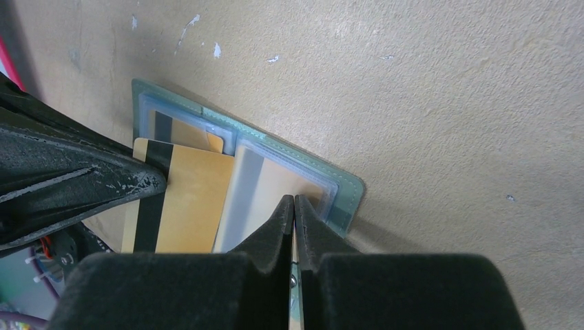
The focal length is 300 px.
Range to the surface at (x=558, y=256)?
0.110 meters or so.

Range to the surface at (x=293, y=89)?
0.144 meters or so.

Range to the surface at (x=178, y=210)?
0.175 meters or so.

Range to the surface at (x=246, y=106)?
0.162 meters or so.

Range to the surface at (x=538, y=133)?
0.102 meters or so.

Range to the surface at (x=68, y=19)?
0.220 meters or so.

